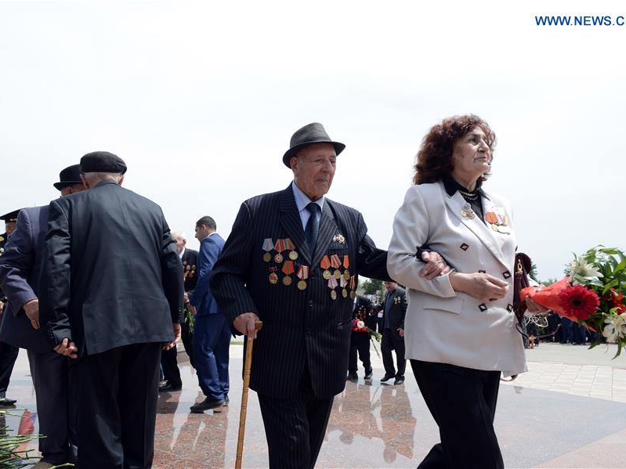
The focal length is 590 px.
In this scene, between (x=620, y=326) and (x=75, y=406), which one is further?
(x=75, y=406)

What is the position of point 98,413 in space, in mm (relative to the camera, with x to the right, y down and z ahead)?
(-1174, 981, 3186)

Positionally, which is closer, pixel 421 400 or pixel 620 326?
pixel 620 326

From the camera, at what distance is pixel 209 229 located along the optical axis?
7.21m

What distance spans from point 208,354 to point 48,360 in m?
2.51

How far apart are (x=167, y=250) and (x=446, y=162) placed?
1822mm

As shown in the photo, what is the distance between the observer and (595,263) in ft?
9.20

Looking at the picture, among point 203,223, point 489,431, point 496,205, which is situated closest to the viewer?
point 489,431

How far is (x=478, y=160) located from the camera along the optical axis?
3035 millimetres

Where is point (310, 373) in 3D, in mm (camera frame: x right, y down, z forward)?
(-12, 685, 2891)

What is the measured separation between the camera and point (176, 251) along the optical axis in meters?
3.81

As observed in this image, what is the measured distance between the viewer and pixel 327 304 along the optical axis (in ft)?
9.87

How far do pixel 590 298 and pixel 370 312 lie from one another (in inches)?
321

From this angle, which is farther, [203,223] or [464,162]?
[203,223]

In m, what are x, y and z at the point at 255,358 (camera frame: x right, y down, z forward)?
(-0.30, 0.64, 2.99)

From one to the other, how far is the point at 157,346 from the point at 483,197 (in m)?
2.10

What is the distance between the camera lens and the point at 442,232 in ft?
9.53

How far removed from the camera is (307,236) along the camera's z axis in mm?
3146

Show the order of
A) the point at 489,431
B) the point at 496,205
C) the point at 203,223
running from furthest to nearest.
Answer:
the point at 203,223 → the point at 496,205 → the point at 489,431

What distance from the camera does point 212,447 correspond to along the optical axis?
4860mm

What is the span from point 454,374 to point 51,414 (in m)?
2.81

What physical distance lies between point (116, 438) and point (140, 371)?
1.27ft

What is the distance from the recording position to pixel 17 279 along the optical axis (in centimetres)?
396
